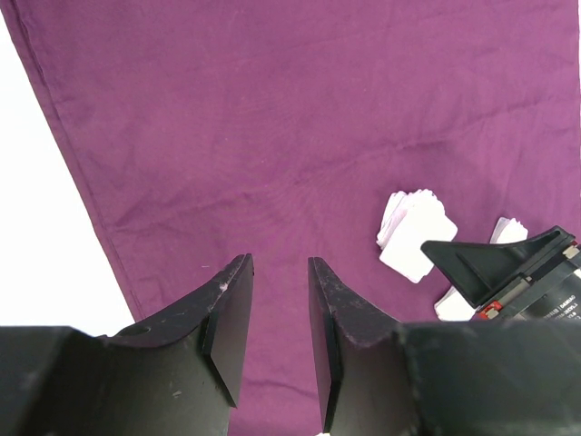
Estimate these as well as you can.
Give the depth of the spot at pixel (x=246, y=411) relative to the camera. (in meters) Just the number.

0.384

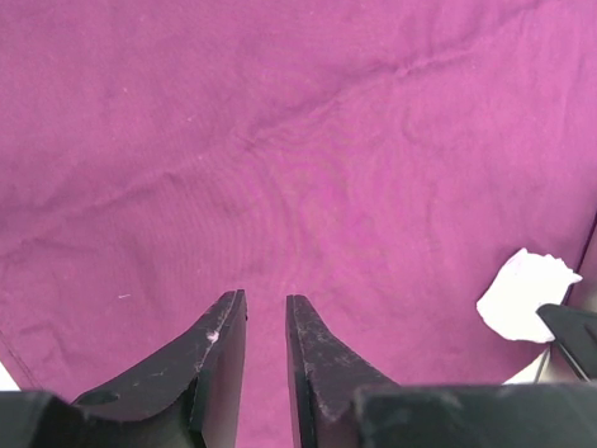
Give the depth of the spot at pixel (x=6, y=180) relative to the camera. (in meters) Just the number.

0.266

